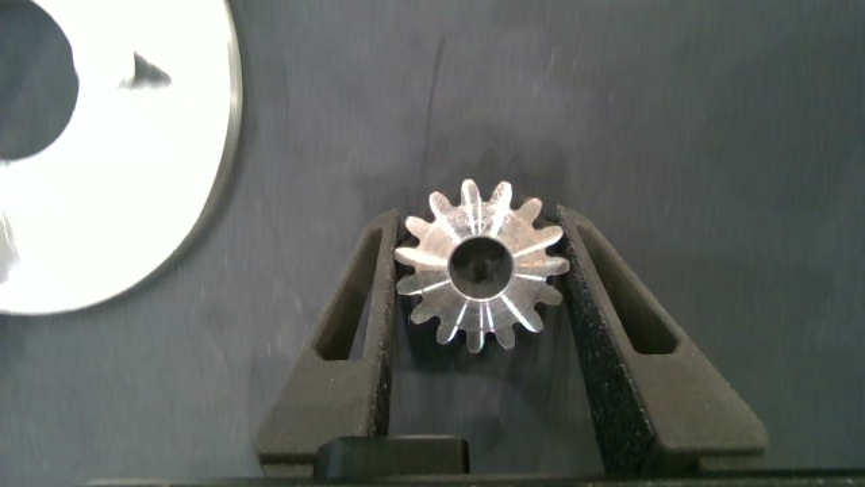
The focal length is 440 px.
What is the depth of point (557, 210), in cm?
11.9
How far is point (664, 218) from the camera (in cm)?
12.5
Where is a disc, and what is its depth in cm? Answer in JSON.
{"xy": [110, 198], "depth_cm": 12.8}
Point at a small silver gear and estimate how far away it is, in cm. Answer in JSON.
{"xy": [479, 259], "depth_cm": 11.1}
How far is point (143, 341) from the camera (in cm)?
14.3
